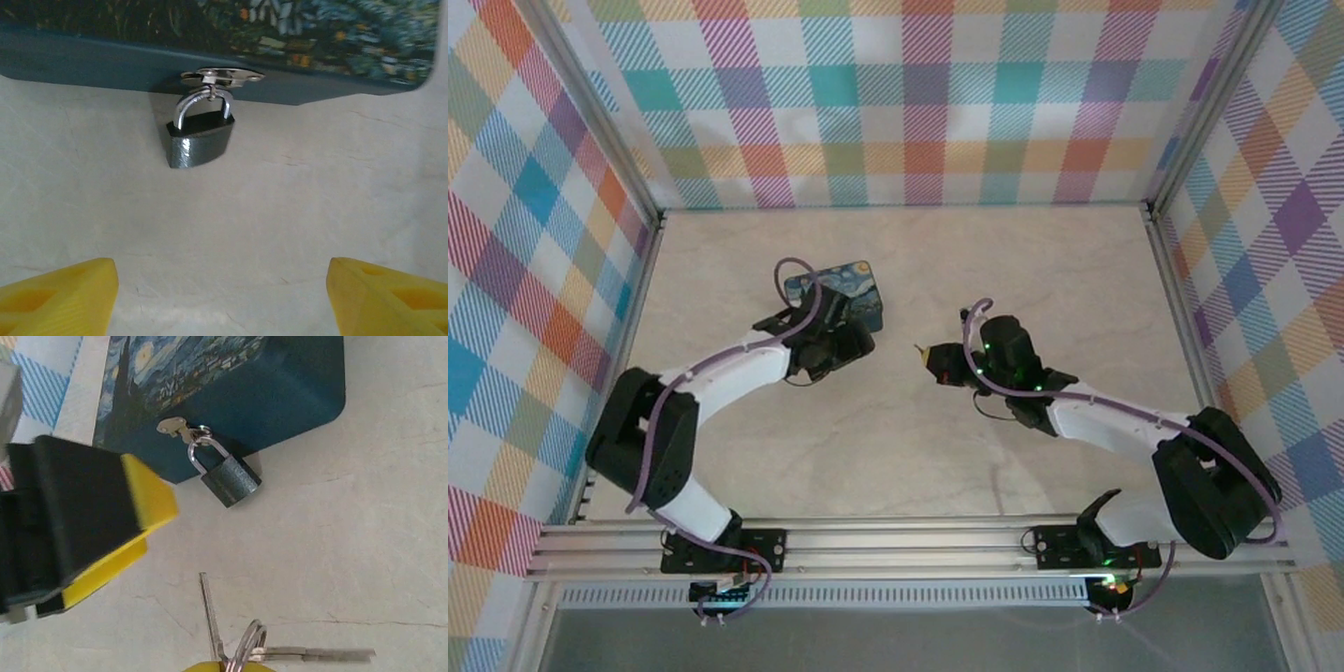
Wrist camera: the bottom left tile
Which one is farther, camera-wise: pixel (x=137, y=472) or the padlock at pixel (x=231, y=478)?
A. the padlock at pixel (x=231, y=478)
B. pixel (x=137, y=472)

A.

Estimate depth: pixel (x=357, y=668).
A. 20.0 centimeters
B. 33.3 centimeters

A.

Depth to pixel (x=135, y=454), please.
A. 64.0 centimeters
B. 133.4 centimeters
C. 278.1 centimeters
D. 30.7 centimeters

D.

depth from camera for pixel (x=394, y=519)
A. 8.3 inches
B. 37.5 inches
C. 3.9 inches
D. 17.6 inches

A.

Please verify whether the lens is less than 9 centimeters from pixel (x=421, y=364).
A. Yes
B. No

B.

